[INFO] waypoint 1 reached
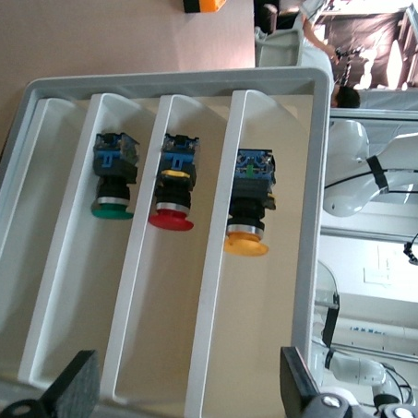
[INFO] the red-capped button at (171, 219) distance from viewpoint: 28.8cm
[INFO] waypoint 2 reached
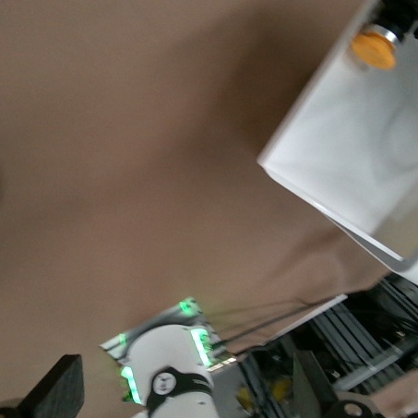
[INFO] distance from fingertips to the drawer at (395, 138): 38.8cm
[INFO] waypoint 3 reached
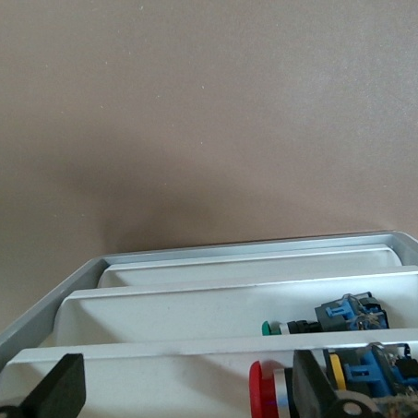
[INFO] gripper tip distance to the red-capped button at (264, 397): 3.9cm
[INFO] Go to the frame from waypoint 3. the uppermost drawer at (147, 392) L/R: left
